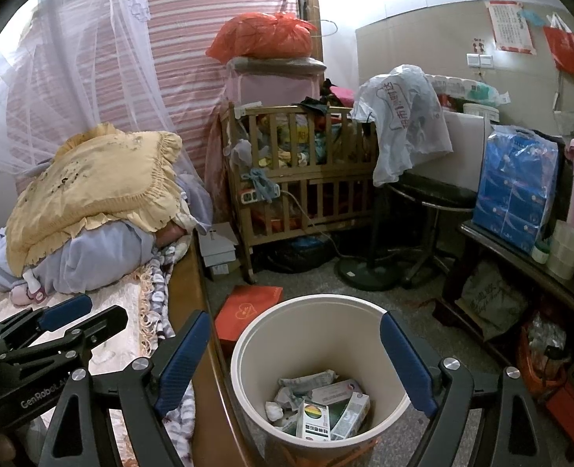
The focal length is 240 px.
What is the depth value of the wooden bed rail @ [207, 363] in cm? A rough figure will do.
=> ~29 centimetres.
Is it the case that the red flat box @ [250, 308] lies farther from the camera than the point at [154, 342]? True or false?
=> True.
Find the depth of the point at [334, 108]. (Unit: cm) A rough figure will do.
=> ~99 centimetres.
